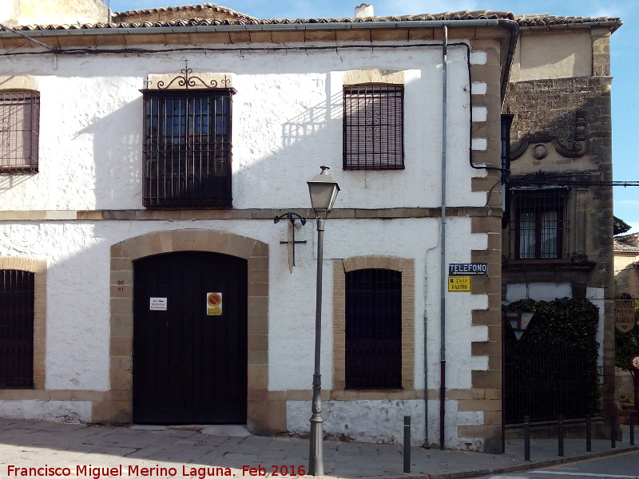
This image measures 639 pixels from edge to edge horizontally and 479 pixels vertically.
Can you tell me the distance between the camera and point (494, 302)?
1136cm

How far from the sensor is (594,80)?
17500 mm

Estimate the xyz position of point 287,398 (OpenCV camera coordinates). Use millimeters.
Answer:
(-492, 2483, 11352)

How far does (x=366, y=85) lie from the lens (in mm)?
11609

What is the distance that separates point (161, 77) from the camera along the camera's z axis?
11711 millimetres

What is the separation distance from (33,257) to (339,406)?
541cm

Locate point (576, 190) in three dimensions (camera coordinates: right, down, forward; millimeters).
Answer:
(6107, -1168, 17328)

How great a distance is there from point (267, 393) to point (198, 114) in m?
4.58

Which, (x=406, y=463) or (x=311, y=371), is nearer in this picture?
(x=406, y=463)

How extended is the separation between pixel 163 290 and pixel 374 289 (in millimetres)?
3396

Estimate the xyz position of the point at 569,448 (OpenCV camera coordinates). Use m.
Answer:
(4.74, 3.96, 13.83)

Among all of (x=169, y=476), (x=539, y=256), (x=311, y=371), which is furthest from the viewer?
(x=539, y=256)

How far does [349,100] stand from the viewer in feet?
38.2

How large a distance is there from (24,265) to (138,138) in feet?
8.96

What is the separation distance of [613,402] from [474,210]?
27.4 ft

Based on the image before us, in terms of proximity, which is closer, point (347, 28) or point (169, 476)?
point (169, 476)

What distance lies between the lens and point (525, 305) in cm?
1634

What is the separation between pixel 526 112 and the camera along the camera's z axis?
17.8 metres

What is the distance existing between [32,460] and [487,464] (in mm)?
6237

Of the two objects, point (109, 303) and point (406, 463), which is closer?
point (406, 463)

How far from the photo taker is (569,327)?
16.2m

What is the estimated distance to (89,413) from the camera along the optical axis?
11438 mm

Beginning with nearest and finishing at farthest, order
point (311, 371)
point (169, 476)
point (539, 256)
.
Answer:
point (169, 476) → point (311, 371) → point (539, 256)
